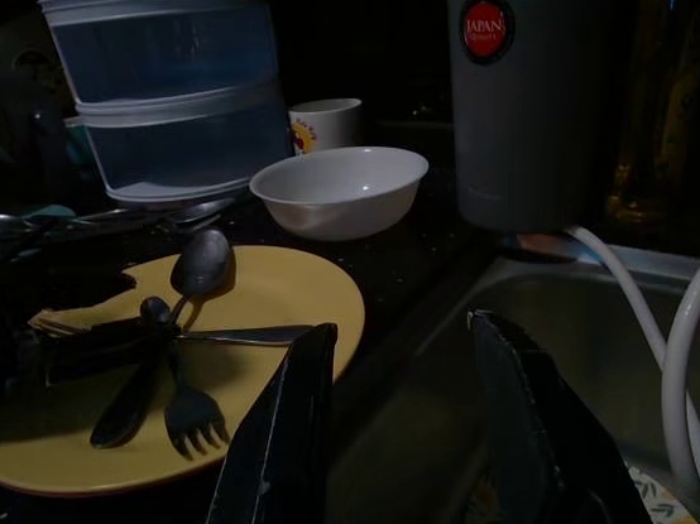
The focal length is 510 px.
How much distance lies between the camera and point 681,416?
0.771 ft

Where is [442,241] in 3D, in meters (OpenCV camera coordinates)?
(0.075, -0.017, 0.405)

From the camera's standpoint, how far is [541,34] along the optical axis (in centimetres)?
33.3

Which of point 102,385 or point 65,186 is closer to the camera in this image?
point 102,385

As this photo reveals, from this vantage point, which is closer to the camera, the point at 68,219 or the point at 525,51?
the point at 525,51

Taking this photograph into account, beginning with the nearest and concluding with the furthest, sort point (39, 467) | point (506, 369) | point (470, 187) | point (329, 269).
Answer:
point (506, 369)
point (39, 467)
point (329, 269)
point (470, 187)

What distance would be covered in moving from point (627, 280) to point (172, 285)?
326mm

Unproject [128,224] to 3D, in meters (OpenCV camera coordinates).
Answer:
(-0.198, -0.034, 0.454)

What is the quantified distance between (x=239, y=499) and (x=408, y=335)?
0.269 m

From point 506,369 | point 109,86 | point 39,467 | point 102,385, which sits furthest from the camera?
point 109,86

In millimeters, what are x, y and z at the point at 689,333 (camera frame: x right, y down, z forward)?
(161, 34, 234)

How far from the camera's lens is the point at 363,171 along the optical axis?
1.614 feet

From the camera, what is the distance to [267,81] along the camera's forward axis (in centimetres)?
56.5

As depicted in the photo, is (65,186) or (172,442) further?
(65,186)

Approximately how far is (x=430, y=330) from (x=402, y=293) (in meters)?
0.032

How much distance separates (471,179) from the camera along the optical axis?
416mm

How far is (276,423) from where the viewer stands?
76 millimetres

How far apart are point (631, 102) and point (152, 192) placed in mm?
466

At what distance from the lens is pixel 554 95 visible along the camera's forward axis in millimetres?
352

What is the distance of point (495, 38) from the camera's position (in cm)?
34.5

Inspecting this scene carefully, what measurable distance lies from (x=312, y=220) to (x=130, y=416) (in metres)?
0.200

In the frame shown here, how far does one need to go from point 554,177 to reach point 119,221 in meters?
0.383

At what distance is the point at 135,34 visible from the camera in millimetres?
499
